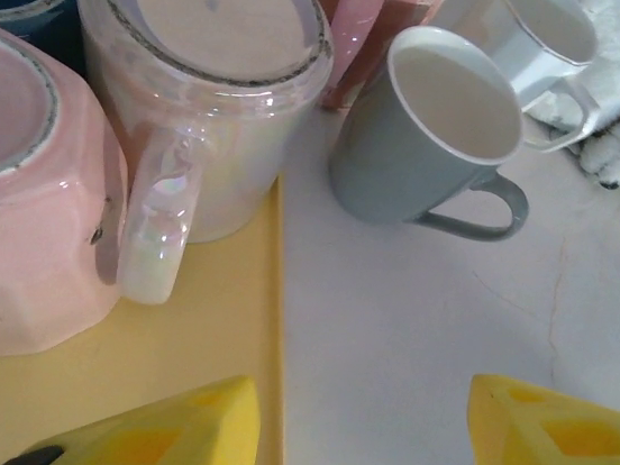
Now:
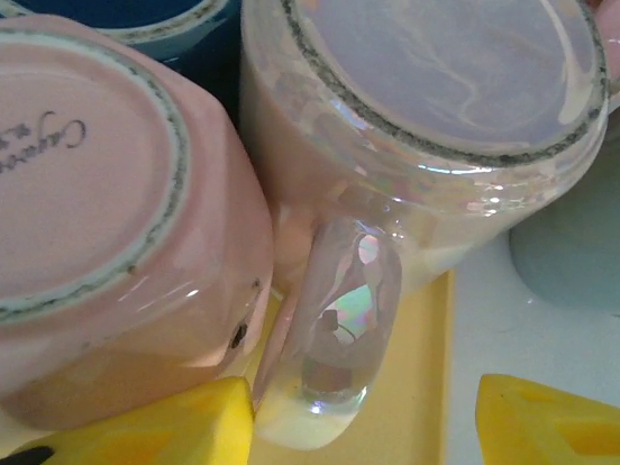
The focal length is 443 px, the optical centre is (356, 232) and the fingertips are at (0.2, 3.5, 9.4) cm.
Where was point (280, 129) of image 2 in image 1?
[118, 78]
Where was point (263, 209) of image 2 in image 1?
[116, 148]
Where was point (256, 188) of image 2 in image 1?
[109, 131]
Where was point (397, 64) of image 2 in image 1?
[187, 32]
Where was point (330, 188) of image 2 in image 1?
[159, 115]
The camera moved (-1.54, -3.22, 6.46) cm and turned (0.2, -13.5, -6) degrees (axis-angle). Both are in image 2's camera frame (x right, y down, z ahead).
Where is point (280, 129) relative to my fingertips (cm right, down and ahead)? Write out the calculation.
Match in image 1: (118, 78)
Lens distortion: small
Without the rotation = (118, 78) rotated by (-0.2, 13.5, 6) degrees = (255, 76)
Parallax in y = 76 − 129 = -53 px
Pixels from centre = 76 − 232 = -156 px
Depth = (focal length × move down − pixels from centre × move ahead) ÷ parallax = (443 × (-3.22) − (-156) × 6.46) ÷ (-53) = (-1426.46 − (-1007.76)) ÷ (-53) = -418.7 ÷ (-53) = 7.9 cm
Right of the camera = (x − centre x) × depth ÷ focal length = (280 − 356) × 7.9 ÷ 443 = -1.4 cm
Down from the camera = (y − centre y) × depth ÷ focal length = (129 − 232) × 7.9 ÷ 443 = -1.8 cm
From the fingertips = (right, down, depth) − fingertips = (-1.4, -1.8, 7.9) − (0.2, 3.5, 9.4) = (-1.6, -5.3, -1.5) cm
Between the fingers? no
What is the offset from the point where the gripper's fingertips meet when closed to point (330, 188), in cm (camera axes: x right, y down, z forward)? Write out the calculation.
Match in image 1: (159, 115)
Lens distortion: small
Without the rotation = (159, 115) rotated by (-0.2, 13.5, 6) degrees = (286, 111)
Parallax in y = 111 − 188 = -77 px
Pixels from centre = 111 − 232 = -121 px
Depth = (focal length × move down − pixels from centre × move ahead) ÷ parallax = (443 × (-3.22) − (-121) × 6.46) ÷ (-77) = (-1426.46 − (-781.66)) ÷ (-77) = -644.8 ÷ (-77) = 8.4 cm
Right of the camera = (x − centre x) × depth ÷ focal length = (330 − 356) × 8.4 ÷ 443 = -0.5 cm
Down from the camera = (y − centre y) × depth ÷ focal length = (188 − 232) × 8.4 ÷ 443 = -0.8 cm
From the fingertips = (right, down, depth) − fingertips = (-0.5, -0.8, 8.4) − (0.2, 3.5, 9.4) = (-0.7, -4.3, -1.0) cm
Between the fingers? no
